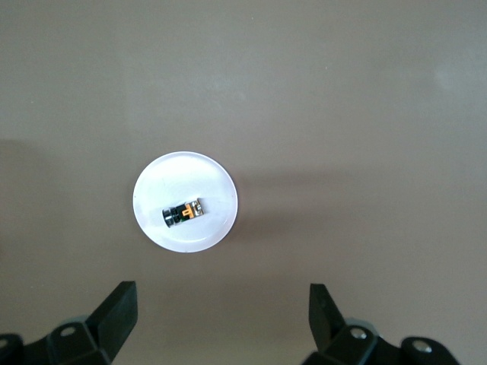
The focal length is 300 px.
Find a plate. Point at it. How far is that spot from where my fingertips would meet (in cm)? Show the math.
Where the fingertips would meet: at (226, 291), depth ≈ 16.4 cm
Plate: at (176, 179), depth ≈ 53.3 cm
Forward = object depth - fingertip depth = 53.3 - 16.4 = 36.9 cm
Right of the fingertips ≈ -11.3 cm
Down from the fingertips ≈ -6.9 cm
Distance = √(forward² + right² + down²) = √(36.9² + (-11.3)² + (-6.9)²) = 39.2 cm
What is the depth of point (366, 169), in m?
0.55
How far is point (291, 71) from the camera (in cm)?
50.7
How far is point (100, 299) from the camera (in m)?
0.57
